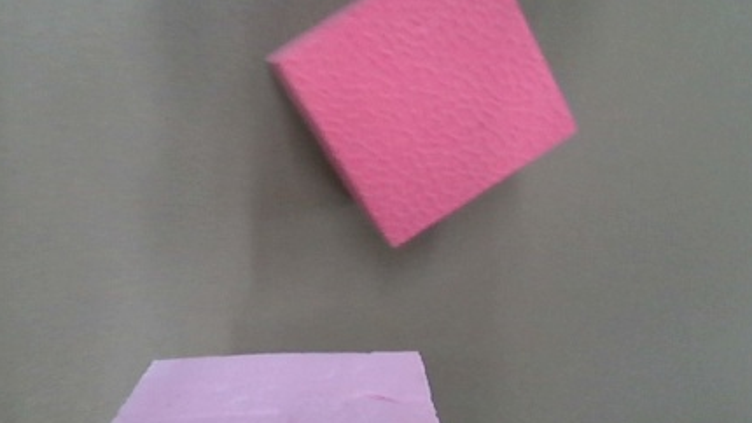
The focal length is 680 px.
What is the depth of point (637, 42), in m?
0.234
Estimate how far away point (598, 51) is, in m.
0.233
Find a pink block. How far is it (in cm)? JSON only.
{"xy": [424, 86], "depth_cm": 16.9}
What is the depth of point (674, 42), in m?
0.236
